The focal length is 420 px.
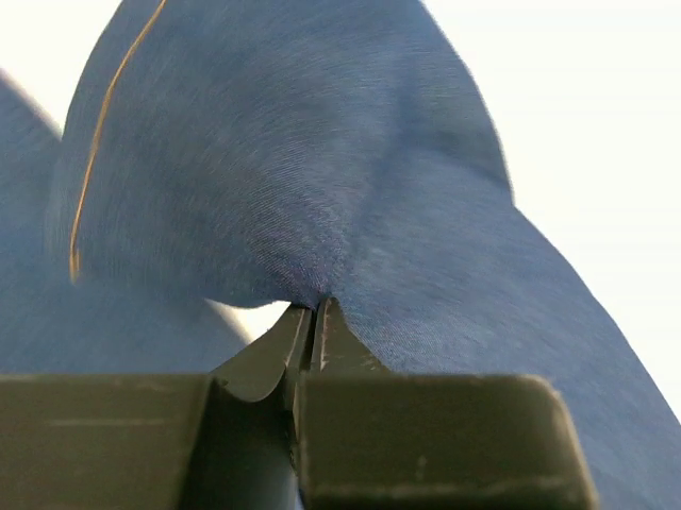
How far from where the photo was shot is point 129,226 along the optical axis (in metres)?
0.180

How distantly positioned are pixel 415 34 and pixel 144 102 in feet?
0.383

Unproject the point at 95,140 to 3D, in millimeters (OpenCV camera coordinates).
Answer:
(-99, -49, 172)

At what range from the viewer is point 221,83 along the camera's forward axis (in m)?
0.162

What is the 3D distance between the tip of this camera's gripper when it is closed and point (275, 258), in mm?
25

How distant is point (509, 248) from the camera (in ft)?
0.681

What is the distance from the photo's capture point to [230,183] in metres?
0.165

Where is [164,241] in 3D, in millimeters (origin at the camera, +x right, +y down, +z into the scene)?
(-73, -7, 180)

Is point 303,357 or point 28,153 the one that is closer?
point 303,357

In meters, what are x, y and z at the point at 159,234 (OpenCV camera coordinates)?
(-0.075, -0.011, 0.179)

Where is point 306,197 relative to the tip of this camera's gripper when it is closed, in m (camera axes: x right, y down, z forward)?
(-0.005, -0.041, 0.013)

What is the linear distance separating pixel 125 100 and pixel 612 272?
0.284m

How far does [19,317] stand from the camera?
194mm

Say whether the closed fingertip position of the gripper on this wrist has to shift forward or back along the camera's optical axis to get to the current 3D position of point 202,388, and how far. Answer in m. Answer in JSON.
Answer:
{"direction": "back", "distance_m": 0.113}

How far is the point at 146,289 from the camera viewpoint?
0.636ft

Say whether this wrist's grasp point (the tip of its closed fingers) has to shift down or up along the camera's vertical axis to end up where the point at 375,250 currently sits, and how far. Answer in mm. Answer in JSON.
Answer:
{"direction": "up", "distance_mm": 21}

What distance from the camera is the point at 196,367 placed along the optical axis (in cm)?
20.8

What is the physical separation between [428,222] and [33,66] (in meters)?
0.181

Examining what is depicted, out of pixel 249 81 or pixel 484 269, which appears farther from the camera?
pixel 484 269

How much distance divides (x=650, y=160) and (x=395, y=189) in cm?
15.8

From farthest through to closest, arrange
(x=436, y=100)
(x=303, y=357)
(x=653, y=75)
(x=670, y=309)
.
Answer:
(x=670, y=309) > (x=653, y=75) > (x=436, y=100) > (x=303, y=357)

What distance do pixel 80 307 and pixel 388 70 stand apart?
0.584 feet

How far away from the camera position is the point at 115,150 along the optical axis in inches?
6.75

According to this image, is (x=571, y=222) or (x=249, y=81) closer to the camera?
(x=249, y=81)

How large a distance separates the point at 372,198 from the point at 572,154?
124 mm

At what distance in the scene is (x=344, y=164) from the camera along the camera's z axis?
170 millimetres

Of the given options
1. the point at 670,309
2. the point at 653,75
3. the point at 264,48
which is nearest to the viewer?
the point at 264,48
